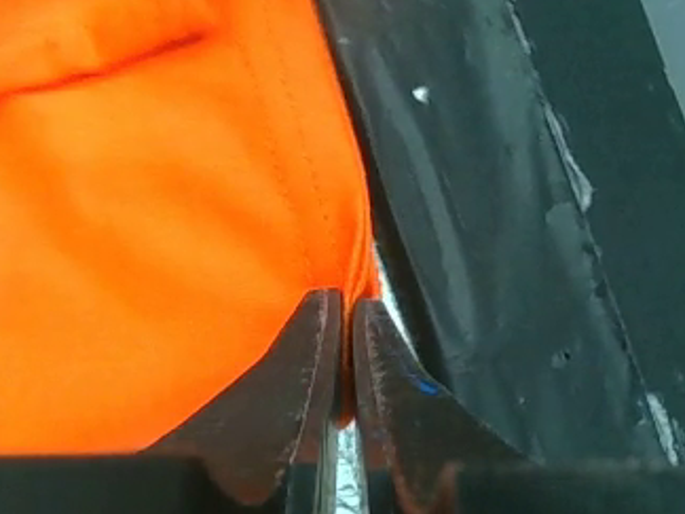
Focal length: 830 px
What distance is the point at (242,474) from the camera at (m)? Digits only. 0.074
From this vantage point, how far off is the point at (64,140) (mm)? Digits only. 183
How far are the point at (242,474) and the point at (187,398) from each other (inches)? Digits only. 4.4
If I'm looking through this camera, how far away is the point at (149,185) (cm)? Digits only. 18.5
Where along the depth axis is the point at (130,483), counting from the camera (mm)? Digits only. 33
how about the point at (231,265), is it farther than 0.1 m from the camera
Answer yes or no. yes
